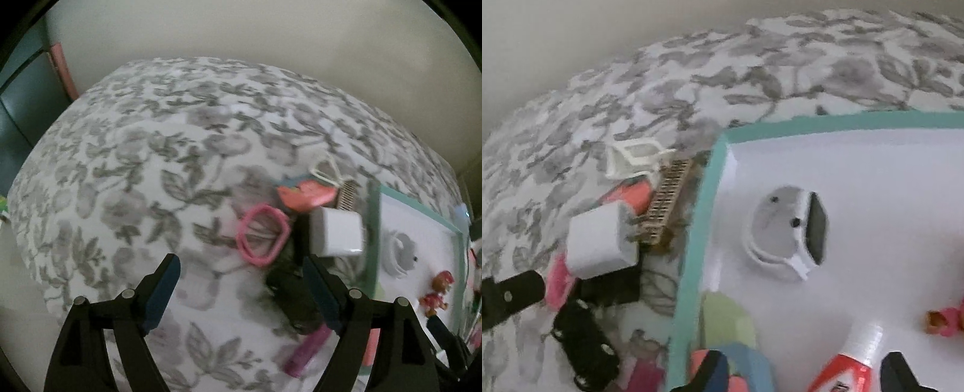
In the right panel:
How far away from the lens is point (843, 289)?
0.548 feet

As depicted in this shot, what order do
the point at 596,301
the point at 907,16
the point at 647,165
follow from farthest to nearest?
the point at 907,16 > the point at 647,165 > the point at 596,301

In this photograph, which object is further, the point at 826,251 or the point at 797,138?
the point at 797,138

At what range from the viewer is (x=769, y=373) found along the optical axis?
0.474 ft

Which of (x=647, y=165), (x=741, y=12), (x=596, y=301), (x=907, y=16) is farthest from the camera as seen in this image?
(x=741, y=12)

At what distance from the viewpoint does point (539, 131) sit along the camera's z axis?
529mm

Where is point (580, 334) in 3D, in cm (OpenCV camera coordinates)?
(-10.1, 8.5, 19.5)

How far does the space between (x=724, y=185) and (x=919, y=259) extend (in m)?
0.142

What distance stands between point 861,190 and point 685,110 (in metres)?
0.212

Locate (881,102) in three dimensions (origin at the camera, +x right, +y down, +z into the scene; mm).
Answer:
(130, -87, 255)

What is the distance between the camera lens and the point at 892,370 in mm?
88

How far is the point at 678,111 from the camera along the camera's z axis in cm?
34.8

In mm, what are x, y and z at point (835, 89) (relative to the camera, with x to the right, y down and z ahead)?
(97, -102, 281)

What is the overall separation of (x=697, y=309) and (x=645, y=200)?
4.41 inches

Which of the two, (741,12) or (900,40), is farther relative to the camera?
(741,12)

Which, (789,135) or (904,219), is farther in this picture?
(789,135)

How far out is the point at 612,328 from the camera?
21.5 centimetres

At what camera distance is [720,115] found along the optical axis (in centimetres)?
31.4

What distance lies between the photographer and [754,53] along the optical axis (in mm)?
382

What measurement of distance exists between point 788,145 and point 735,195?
0.054 m

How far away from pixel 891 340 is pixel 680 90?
34.3cm

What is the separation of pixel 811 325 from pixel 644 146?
20.8 centimetres

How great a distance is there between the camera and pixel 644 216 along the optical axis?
249mm
